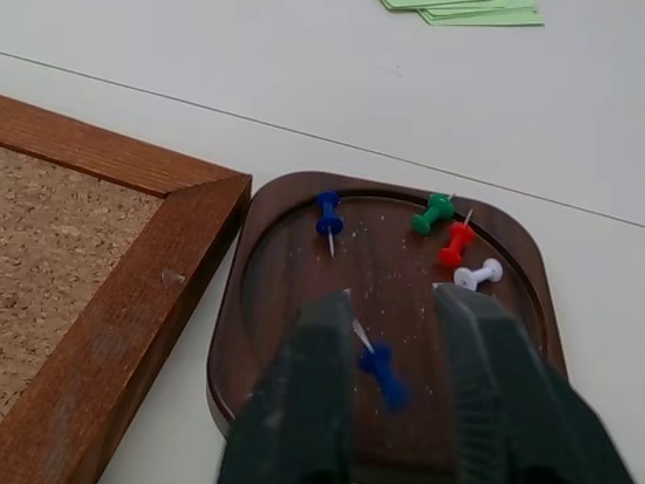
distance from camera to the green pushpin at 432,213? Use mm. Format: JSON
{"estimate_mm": 167}
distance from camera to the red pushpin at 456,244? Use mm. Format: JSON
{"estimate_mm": 160}
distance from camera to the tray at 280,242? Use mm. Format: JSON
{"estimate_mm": 153}
